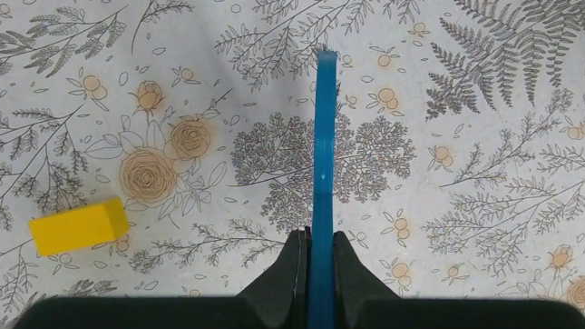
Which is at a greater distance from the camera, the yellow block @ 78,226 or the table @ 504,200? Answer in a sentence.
In this photo, of the yellow block @ 78,226 and the table @ 504,200, the more distant one is the table.
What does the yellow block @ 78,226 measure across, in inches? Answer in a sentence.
A gripper closing on the yellow block @ 78,226 needs an opening of about 1.0 in.
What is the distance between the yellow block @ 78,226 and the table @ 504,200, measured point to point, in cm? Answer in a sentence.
As the crow flies, the yellow block @ 78,226 to the table @ 504,200 is 30.3 cm.
